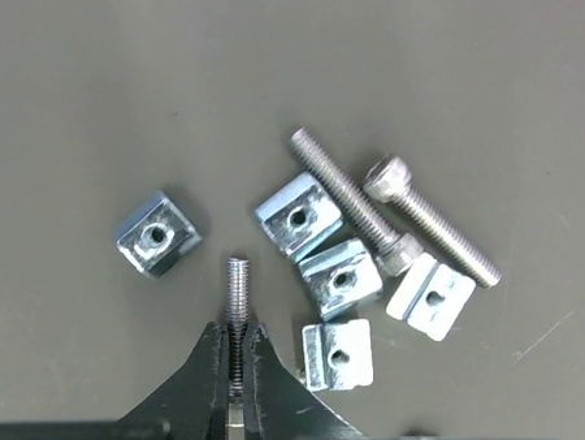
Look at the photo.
If the image's left-right axis were reversed, which side of the silver screw located at (388,184) would the little square silver nut located at (156,236) be on: right or left?

right

From the viewpoint of someone standing in front of the camera but facing toward the lens, on which side, left or right, does the little square silver nut located at (156,236) sit relative to the silver screw located at (388,184)?

right

